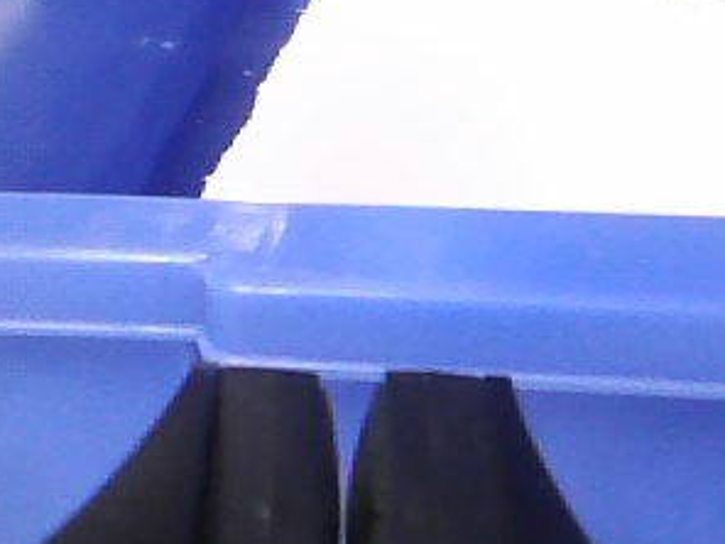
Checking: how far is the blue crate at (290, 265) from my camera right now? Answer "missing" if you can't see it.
Estimated at 15.5 cm.

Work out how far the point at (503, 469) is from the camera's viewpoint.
The point at (503, 469) sits about 9.6 cm away.

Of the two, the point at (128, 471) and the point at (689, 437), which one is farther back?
I think the point at (689, 437).

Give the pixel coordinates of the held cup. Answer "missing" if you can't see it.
missing

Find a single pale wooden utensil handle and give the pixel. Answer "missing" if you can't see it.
missing

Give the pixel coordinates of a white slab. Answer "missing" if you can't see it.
(662, 94)

